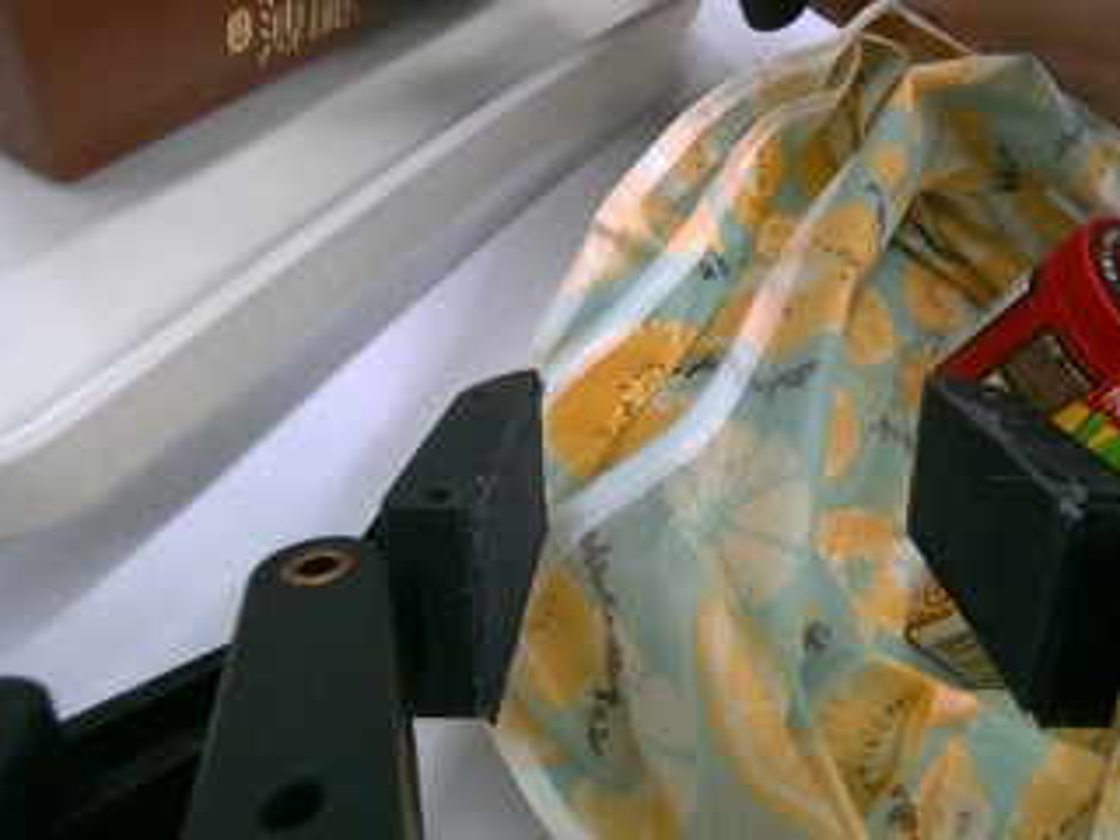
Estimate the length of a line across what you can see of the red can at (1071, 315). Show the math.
Actual size ≈ 3.9 cm
Opposite edges: (1039, 268), (1114, 378)
Size in pixels = sqrt((1114 - 1039)^2 + (378 - 268)^2) = 133 px
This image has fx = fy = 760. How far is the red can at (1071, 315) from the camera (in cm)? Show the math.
Depth = focal length * actual size / size in pixels = 760 * 3.9 / 133 = 22.3 cm
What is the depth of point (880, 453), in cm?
24.3
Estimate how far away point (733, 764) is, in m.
0.114
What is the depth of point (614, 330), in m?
0.165
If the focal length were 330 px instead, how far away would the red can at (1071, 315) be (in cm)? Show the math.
Depth = focal length * actual size / size in pixels = 330 * 3.9 / 133 = 9.7 cm
